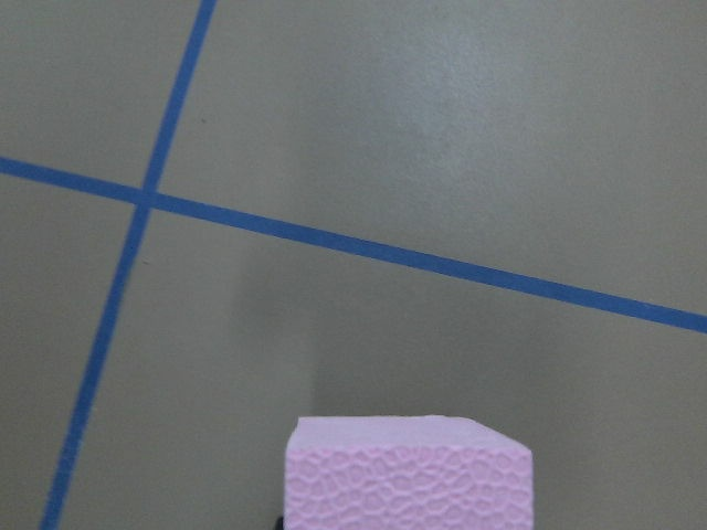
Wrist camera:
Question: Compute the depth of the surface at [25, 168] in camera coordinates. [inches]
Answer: 13.5

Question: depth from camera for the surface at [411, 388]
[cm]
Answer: 31.0

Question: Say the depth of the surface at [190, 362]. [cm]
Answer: 31.5

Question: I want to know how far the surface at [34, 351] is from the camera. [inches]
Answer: 12.5

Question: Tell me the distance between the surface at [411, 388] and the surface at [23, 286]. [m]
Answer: 0.256

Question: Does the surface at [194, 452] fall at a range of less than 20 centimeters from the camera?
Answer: No

